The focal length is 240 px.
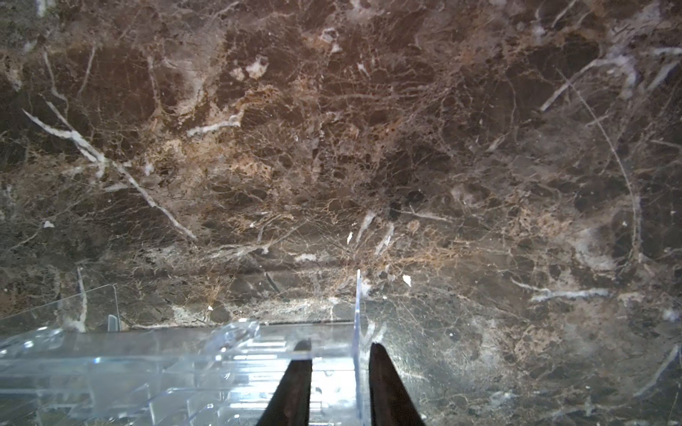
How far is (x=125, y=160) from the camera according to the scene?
184mm

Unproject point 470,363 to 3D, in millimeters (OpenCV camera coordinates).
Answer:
(95, 96, 170)

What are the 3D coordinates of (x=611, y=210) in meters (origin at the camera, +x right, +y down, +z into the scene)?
(0.178, -0.006, 0.155)

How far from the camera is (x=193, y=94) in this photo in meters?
0.176

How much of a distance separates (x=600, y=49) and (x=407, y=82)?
4.68 inches

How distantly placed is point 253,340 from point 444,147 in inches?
7.54

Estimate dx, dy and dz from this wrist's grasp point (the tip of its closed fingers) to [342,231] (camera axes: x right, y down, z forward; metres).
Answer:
(0.003, -0.042, 0.077)

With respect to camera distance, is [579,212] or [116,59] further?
[116,59]

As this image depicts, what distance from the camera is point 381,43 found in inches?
6.36

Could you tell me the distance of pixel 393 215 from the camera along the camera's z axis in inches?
6.63

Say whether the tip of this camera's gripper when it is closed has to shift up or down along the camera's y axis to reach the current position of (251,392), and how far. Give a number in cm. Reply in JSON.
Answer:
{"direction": "down", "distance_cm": 7.4}

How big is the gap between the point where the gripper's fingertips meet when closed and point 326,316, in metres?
0.085

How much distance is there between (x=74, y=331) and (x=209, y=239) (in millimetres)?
143

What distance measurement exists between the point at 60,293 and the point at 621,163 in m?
0.424

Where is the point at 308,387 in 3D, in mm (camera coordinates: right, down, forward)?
(-10, 53, 80)

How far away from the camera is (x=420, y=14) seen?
0.158 meters

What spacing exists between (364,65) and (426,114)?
5.3 cm

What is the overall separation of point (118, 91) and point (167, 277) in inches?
5.42

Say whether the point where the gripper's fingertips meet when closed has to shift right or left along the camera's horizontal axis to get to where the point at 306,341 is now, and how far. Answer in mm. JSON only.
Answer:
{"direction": "left", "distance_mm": 24}

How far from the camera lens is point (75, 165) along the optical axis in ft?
0.619

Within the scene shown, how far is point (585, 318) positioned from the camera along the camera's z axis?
0.161m

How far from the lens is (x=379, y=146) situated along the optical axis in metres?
0.166

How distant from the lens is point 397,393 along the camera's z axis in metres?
0.068
